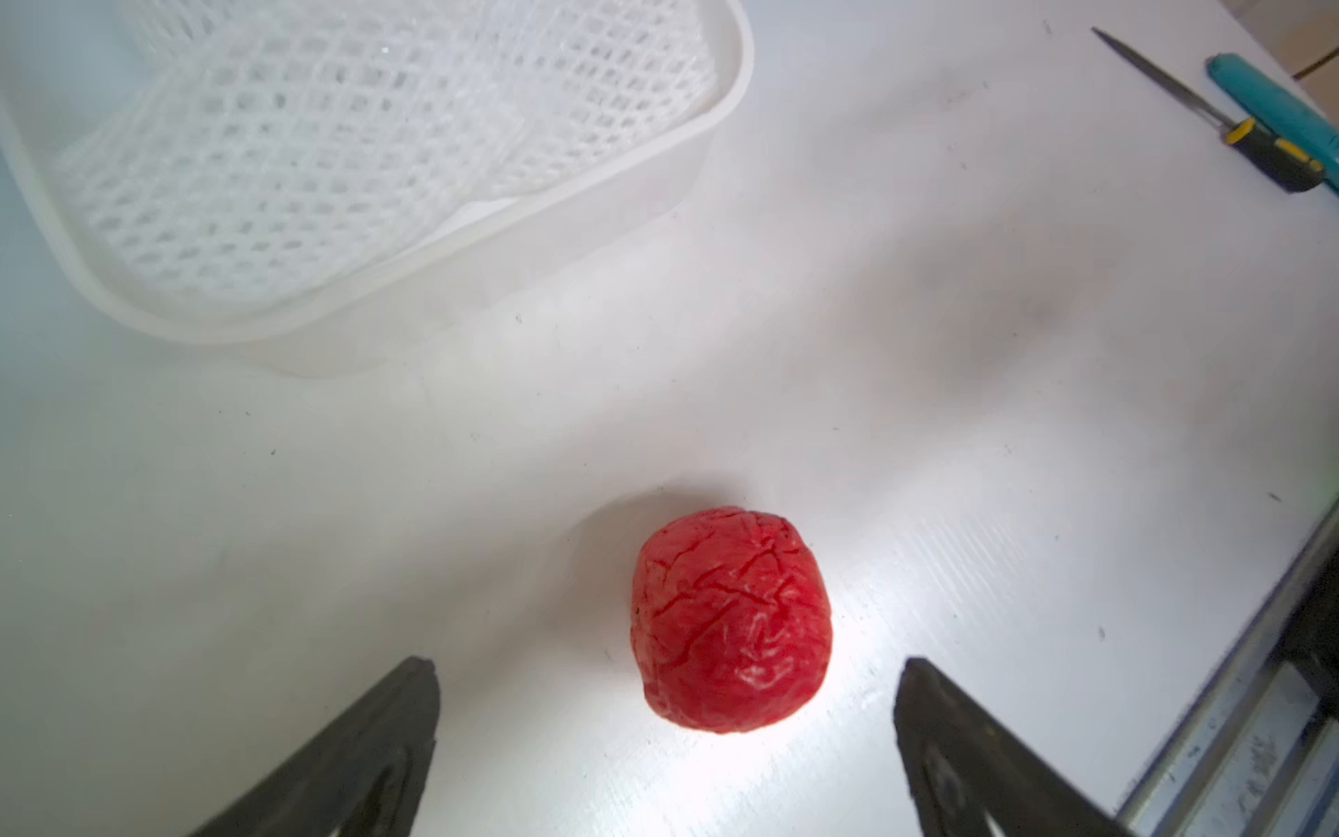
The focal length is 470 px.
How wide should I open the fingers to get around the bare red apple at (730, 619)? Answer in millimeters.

I'd say 67 millimeters.

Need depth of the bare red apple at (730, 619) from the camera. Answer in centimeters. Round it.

Looks like 14 centimeters.

